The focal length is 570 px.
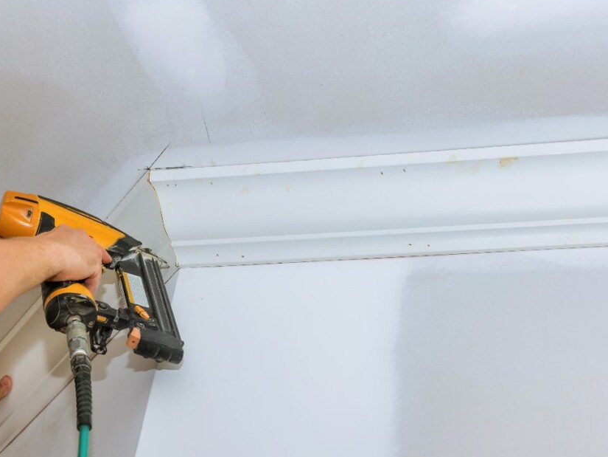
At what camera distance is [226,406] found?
1.03 metres

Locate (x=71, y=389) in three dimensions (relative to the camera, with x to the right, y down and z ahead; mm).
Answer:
(-544, 375, 1305)

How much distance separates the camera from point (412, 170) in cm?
114

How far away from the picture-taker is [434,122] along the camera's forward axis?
3.49 feet

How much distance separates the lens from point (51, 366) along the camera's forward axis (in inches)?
54.5

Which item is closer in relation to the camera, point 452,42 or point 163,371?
point 452,42

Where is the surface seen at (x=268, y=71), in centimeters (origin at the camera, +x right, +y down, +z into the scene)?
(-6, -27, 99)

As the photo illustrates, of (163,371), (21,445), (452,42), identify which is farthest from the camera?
(21,445)

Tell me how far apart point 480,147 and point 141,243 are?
726 millimetres

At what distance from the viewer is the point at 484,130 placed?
108cm

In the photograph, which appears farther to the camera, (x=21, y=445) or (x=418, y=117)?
(x=21, y=445)

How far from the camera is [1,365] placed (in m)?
1.48

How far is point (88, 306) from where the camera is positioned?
917 millimetres

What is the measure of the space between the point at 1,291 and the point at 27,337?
712mm

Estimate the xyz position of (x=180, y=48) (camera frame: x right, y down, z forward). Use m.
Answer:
(-0.21, -0.31, 0.97)

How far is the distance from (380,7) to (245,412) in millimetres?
720

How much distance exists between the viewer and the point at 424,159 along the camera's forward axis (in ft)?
3.69

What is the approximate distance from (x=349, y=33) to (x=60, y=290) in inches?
24.9

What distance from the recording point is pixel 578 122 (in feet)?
3.47

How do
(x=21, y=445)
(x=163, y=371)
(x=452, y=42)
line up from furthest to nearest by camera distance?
(x=21, y=445) → (x=163, y=371) → (x=452, y=42)

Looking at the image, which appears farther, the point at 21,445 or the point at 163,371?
the point at 21,445

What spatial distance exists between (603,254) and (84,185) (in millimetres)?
1067

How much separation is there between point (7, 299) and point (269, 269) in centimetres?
55
